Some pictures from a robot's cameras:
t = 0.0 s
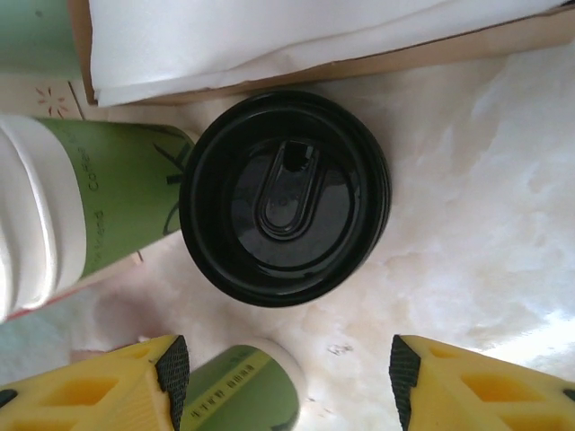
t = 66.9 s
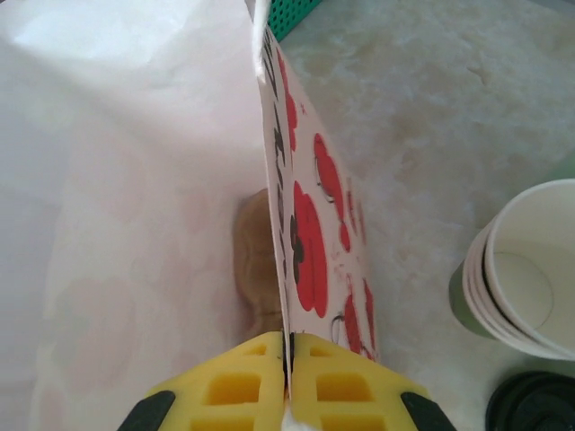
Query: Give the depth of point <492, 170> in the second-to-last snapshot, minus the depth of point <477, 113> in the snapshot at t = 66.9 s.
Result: -22 centimetres
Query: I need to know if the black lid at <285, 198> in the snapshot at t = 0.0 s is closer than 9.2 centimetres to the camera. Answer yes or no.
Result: No
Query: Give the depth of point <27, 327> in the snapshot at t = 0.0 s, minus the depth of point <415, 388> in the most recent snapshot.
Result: 40 centimetres
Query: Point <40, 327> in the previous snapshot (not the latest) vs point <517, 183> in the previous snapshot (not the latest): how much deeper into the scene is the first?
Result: Approx. 30 centimetres
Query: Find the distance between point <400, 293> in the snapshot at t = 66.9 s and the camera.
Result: Approx. 33 centimetres
